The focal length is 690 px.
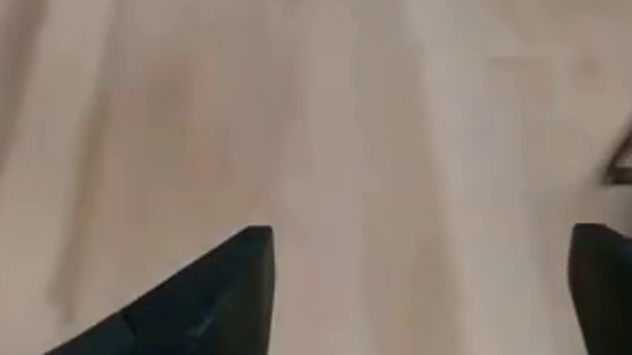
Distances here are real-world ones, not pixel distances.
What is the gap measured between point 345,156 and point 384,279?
77 millimetres

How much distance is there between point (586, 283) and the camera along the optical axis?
0.325 feet

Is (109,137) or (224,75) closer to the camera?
(109,137)

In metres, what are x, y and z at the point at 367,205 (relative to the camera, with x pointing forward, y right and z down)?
(0.374, 0.028, 0.014)

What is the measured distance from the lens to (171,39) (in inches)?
16.98

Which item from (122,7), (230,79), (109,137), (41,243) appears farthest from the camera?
(122,7)

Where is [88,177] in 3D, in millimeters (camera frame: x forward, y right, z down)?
(375, -121, -1)

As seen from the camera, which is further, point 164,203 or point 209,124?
point 209,124

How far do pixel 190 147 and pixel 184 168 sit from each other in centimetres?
1.4

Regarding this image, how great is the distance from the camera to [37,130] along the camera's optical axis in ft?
1.28

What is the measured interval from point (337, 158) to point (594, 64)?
0.19 metres

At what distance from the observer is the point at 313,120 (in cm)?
40.3

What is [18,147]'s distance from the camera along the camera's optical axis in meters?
0.38

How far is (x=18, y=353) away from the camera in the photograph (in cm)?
32.5

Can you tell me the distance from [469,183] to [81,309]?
0.691ft

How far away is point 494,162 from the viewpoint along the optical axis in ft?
1.29

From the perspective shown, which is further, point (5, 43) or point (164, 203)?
point (5, 43)

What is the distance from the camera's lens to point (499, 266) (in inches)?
14.09

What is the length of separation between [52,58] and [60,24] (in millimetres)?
28

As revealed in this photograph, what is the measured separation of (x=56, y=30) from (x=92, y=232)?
14.6 cm

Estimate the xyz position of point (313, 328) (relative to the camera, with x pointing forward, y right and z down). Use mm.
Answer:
(337, -1, 72)

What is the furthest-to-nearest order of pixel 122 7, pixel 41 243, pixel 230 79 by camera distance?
1. pixel 122 7
2. pixel 230 79
3. pixel 41 243

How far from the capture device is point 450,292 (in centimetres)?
35.0
